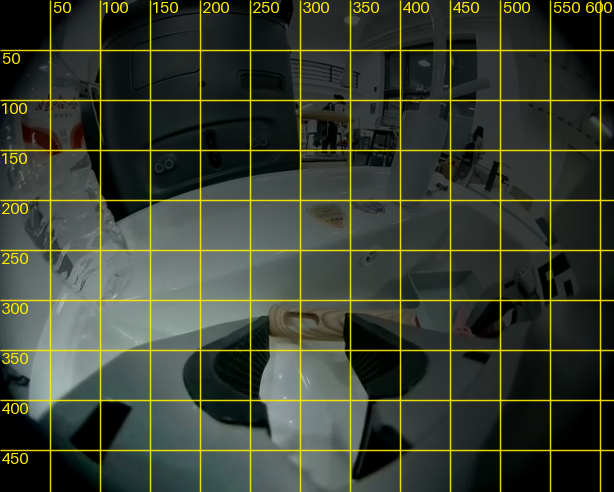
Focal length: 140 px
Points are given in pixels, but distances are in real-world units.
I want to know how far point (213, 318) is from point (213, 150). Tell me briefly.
approx 35.6 centimeters
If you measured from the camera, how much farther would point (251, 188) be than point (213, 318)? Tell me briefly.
The gap is 3.9 centimeters.
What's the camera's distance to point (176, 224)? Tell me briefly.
Roughly 12.0 centimeters from the viewpoint.
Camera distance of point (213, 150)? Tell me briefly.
That's 26.6 centimeters.
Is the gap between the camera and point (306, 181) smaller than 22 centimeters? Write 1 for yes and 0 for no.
1
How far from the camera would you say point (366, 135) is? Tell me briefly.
That's 293.7 centimeters.
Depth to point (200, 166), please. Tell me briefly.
It's about 26.7 centimeters away.
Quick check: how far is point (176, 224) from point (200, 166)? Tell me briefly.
About 24.6 centimeters apart.
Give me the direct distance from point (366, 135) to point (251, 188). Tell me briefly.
~413.0 centimeters
